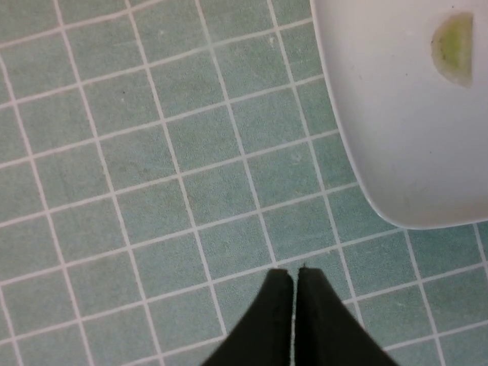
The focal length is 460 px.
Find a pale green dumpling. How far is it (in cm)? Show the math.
Position in the image: (452, 44)
Edge pixels: (431, 49), (472, 49)
Span in pixels = 472 - 431 = 41 px
True span ≈ 2.8 cm
Distance from the camera = focal length · true span / span in pixels = 460 · 2.8 / 41 = 31.4 cm
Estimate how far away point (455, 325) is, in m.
0.33
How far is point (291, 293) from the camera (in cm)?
10.0
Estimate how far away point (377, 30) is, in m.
0.32
